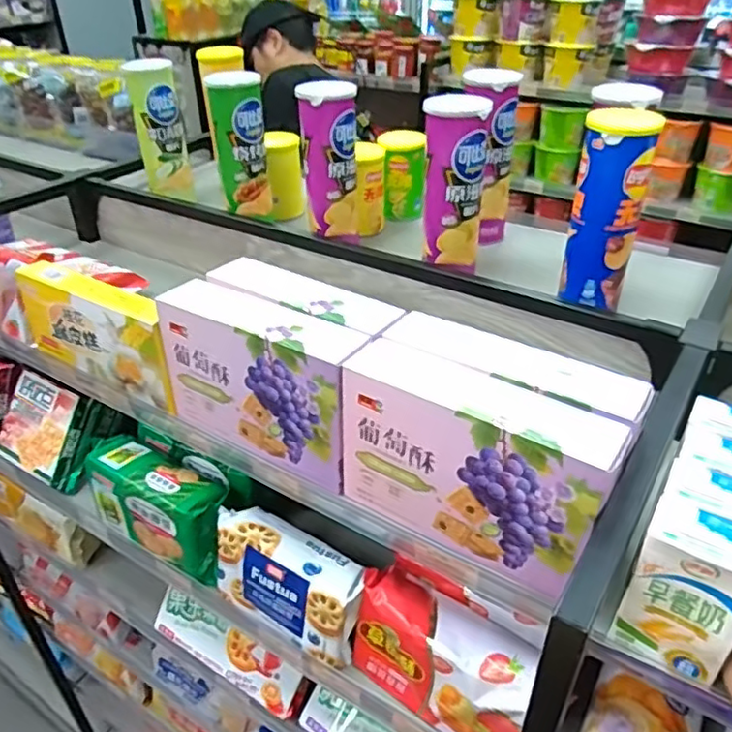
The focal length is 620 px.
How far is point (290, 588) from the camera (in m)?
0.575
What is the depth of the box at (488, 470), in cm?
46.9
